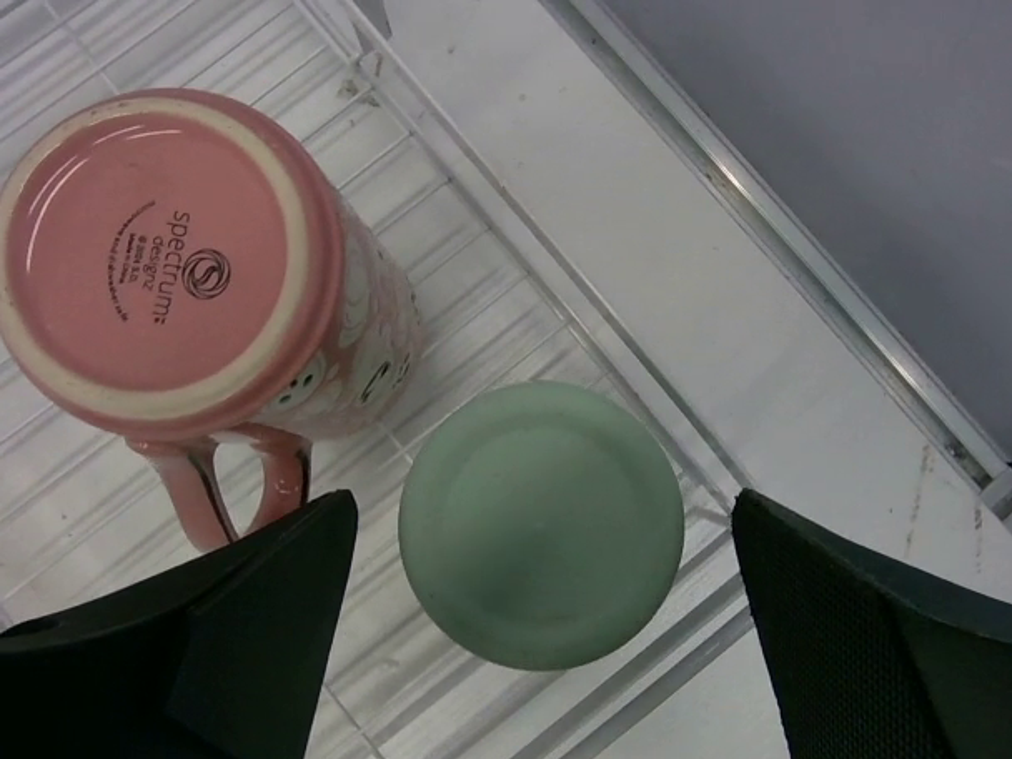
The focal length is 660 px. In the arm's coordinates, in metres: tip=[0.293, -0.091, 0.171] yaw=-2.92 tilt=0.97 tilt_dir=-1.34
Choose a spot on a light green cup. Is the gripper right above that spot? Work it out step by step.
Light green cup: at (541, 508)
Where the gripper would land: (539, 488)
Error right in the picture ≈ 0.001 m
Error up in the picture ≈ -0.004 m
Picture right, in the arm's axes = (cos(yaw), sin(yaw)) = (cos(-2.92), sin(-2.92)) = (-0.976, -0.220)
Picture up, in the arm's axes = (-sin(yaw), cos(yaw)) = (0.220, -0.976)
Move = error right · picture right + error up · picture up = 0.001 · (-0.976, -0.220) + (-0.004) · (0.220, -0.976) = (-0.002, 0.004) m
Target = tip + move = (0.293, -0.091) + (-0.002, 0.004) = (0.291, -0.087) m
Length of the move = √((-0.002)² + 0.004²) = 0.004 m
Lined up (within 0.02 m)? 0.004 < 0.02, so yes
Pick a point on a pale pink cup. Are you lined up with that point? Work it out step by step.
Pale pink cup: at (197, 298)
Where the gripper would land: (539, 488)
Error right in the picture ≈ -0.081 m
Error up in the picture ≈ 0.044 m
Picture right, in the arm's axes = (cos(yaw), sin(yaw)) = (cos(-2.92), sin(-2.92)) = (-0.976, -0.220)
Picture up, in the arm's axes = (-sin(yaw), cos(yaw)) = (0.220, -0.976)
Move = error right · picture right + error up · picture up = -0.081 · (-0.976, -0.220) + 0.044 · (0.220, -0.976) = (0.089, -0.025) m
Target = tip + move = (0.293, -0.091) + (0.089, -0.025) = (0.382, -0.116) m
Length of the move = √(0.089² + (-0.025)²) = 0.092 m
Lined up (within 0.02 m)? 0.092 ≥ 0.02, so no
